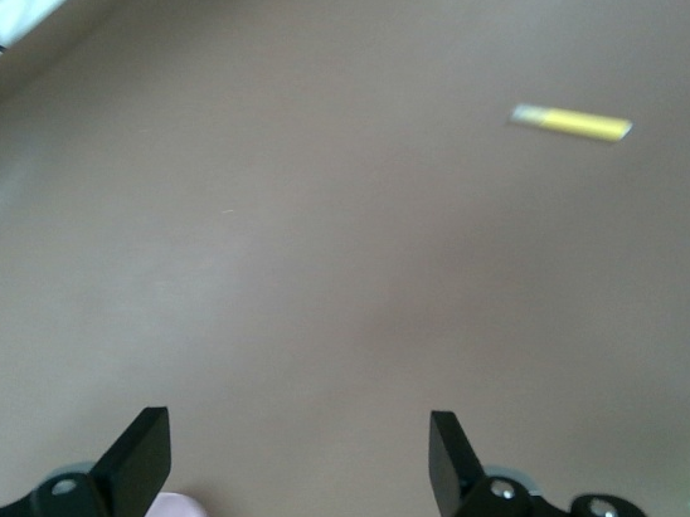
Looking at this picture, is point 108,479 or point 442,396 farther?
point 442,396

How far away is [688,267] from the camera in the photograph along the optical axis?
22.69 inches

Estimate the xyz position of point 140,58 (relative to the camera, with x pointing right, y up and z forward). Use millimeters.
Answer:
(-235, 230, 548)

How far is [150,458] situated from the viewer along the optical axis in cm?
13.5

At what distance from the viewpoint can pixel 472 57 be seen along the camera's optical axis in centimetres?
55.8

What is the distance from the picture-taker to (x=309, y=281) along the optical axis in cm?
56.6

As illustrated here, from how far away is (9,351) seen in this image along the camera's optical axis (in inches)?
22.06

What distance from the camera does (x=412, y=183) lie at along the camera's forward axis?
0.56m

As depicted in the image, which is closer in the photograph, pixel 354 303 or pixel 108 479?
pixel 108 479

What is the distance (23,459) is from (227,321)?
0.29 meters

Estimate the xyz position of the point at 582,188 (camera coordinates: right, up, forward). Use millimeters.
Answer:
(277, 82, 569)

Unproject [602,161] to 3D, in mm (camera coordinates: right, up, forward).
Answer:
(300, 113, 568)

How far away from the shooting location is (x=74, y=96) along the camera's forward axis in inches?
21.55

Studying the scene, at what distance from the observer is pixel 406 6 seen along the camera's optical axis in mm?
553

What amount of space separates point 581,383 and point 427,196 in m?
0.29

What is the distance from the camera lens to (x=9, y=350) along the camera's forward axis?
22.06 inches

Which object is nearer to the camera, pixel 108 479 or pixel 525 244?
pixel 108 479

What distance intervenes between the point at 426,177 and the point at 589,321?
257mm

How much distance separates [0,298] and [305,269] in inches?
14.04

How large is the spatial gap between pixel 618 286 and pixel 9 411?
2.401ft

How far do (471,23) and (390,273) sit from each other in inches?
11.97
